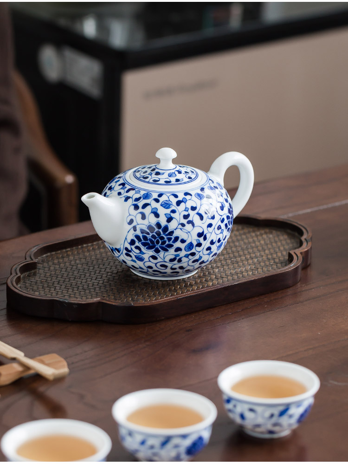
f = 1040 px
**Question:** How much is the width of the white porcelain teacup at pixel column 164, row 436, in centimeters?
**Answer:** 6.1 cm

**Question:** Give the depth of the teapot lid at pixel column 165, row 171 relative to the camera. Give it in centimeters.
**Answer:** 87.7 cm

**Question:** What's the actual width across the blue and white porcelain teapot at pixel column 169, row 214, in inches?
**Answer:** 5.3 in

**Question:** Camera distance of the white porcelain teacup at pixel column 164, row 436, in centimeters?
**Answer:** 66.5 cm

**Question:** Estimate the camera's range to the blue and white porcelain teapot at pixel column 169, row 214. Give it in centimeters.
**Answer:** 85.6 cm

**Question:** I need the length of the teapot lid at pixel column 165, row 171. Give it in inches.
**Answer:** 2.6 in

